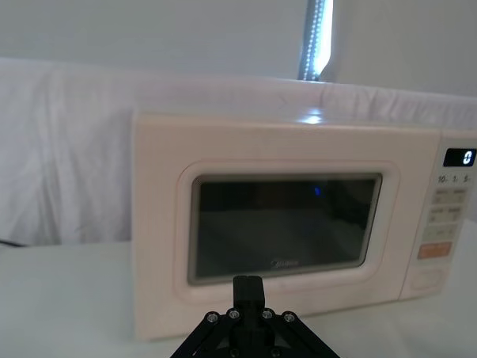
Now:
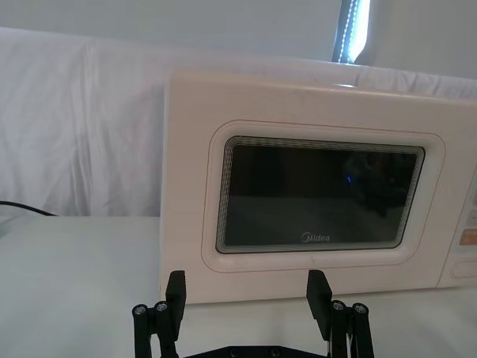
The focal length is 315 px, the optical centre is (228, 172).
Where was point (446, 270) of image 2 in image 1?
[407, 282]
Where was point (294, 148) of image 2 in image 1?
[259, 182]
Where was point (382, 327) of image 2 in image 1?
[350, 344]
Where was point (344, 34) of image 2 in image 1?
[309, 49]
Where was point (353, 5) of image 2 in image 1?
[317, 21]
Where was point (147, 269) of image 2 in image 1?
[121, 301]
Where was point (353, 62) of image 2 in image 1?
[318, 75]
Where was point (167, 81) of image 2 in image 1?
[131, 127]
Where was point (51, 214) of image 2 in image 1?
[19, 245]
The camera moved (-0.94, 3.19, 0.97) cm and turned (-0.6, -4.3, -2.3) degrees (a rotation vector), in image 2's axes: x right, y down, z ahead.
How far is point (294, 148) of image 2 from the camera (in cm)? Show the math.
Match in image 1: (259, 182)
Lens distortion: small
Corrected for the turn = (259, 182) rotated by (0.6, 4.3, 2.3) degrees = (283, 181)
Shift in y = 181 − 148 = 33 px
Pixels from centre = 181 − 172 = 9 px
Depth = (focal length × move down − pixels from centre × move ahead) / shift = (315 × 3.19 − 9 × 0.97) / 33 = (1004.85 − 8.73) / 33 = 996.12 / 33 = 30.2 cm
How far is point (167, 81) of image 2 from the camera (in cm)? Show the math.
Match in image 1: (131, 127)
Lens distortion: small
Corrected for the turn = (131, 127) rotated by (0.6, 4.3, 2.3) degrees = (158, 121)
Shift in y = 121 − 81 = 40 px
Pixels from centre = 121 − 172 = -51 px
Depth = (focal length × move down − pixels from centre × move ahead) / shift = (315 × 3.19 − (-51) × 0.97) / 40 = (1004.85 − (-49.47)) / 40 = 1054.32 / 40 = 26.4 cm
